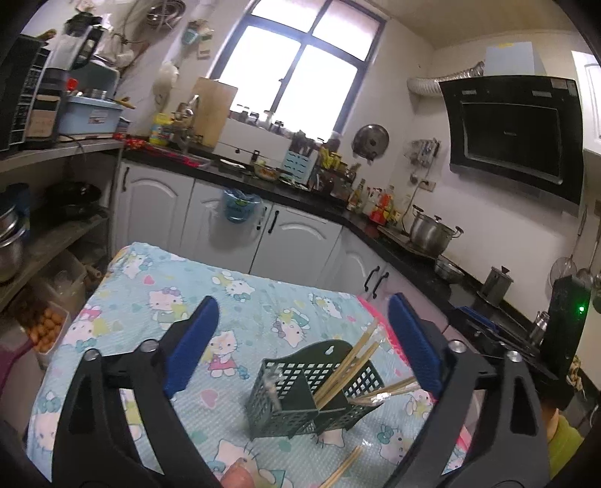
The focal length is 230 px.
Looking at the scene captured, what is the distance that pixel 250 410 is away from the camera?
258 millimetres

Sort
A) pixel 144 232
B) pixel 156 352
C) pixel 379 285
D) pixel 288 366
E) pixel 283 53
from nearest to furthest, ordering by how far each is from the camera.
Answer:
pixel 156 352 < pixel 288 366 < pixel 379 285 < pixel 144 232 < pixel 283 53

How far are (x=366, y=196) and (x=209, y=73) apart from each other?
148.0 centimetres

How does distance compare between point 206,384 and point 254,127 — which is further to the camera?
point 254,127

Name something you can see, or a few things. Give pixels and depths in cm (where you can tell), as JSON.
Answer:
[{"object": "green basket", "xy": [286, 405]}, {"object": "cloth-covered worktop", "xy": [158, 289], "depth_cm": 43.1}]

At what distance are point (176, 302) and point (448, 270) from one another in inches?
34.49

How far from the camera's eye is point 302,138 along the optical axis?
158.1cm

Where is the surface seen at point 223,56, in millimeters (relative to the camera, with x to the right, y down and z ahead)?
(-569, -1364, 1255)

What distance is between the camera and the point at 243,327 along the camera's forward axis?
0.450 m

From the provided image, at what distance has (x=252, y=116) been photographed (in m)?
1.466

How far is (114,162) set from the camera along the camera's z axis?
809 mm

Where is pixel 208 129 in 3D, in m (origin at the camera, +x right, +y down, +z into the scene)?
(-0.617, -0.739, 1.348)

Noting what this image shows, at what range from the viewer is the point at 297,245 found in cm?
124.9

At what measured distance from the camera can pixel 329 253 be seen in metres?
1.312

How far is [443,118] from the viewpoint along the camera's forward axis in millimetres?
1343

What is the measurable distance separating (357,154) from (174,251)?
1449mm

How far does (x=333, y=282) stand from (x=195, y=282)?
850 millimetres

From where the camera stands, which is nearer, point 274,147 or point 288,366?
point 288,366
